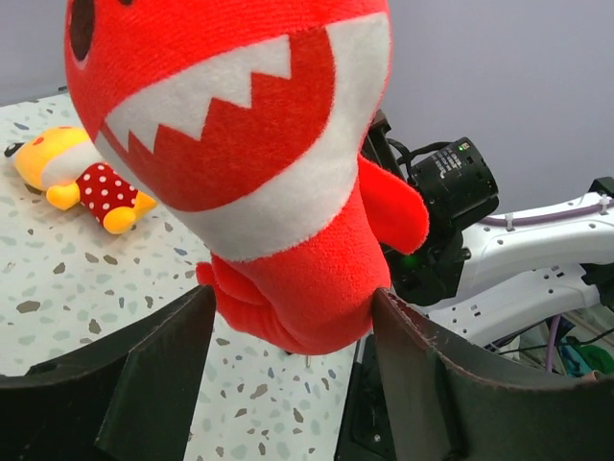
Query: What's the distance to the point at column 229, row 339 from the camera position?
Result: I'd say 51.7 centimeters.
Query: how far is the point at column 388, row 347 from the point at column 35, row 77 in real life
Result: 82.0 centimeters
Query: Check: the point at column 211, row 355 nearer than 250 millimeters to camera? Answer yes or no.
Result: No.
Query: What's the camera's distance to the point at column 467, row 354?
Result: The depth is 8.1 centimeters.
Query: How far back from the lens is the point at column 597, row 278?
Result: About 40.2 centimeters.
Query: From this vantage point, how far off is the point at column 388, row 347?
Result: It's 11.7 centimeters away.
